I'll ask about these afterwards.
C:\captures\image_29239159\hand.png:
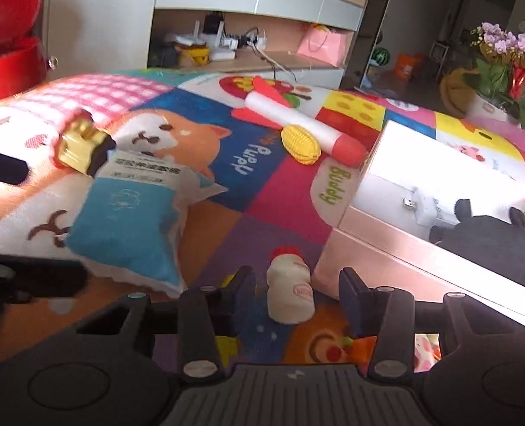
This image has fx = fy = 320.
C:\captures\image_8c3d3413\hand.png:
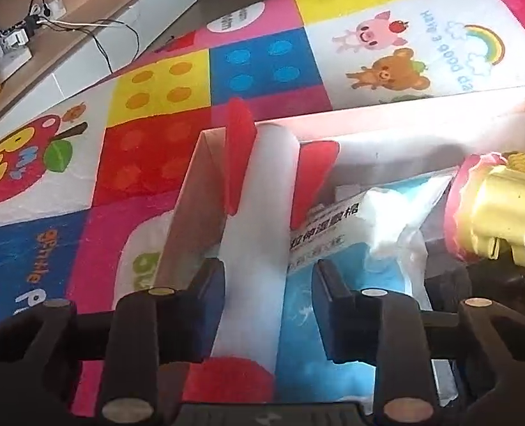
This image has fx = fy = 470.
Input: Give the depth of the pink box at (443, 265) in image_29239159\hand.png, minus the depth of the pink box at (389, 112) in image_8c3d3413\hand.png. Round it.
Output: -8 centimetres.
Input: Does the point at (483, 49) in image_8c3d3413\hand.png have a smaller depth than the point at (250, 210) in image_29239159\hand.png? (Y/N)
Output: N.
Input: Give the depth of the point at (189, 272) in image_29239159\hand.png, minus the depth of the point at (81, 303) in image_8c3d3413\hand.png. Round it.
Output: -8 centimetres.
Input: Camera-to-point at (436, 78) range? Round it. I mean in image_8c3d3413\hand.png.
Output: Roughly 37 centimetres.
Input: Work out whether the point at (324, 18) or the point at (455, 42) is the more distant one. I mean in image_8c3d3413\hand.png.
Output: The point at (324, 18).
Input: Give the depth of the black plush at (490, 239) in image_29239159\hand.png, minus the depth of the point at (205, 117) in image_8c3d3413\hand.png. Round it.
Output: -21 centimetres.
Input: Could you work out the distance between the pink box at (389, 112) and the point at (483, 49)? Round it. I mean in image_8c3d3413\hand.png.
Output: Roughly 21 centimetres.
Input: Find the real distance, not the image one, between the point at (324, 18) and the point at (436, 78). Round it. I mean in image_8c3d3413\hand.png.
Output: Roughly 14 centimetres.
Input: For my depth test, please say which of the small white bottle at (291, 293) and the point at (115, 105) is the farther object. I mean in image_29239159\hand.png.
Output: The point at (115, 105).
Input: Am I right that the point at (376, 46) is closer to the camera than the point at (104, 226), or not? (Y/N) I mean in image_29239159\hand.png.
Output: N.
